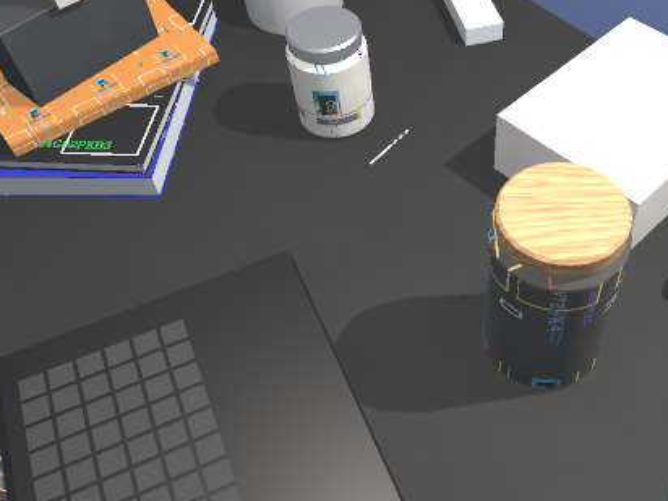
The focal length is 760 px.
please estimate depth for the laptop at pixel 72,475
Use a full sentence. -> From where the picture was taken, the laptop at pixel 72,475 is about 0.49 metres away.
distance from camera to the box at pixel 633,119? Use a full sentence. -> The box at pixel 633,119 has a depth from the camera of 0.55 metres.
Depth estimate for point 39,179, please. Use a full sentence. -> From the lens, point 39,179 is about 0.65 metres away.
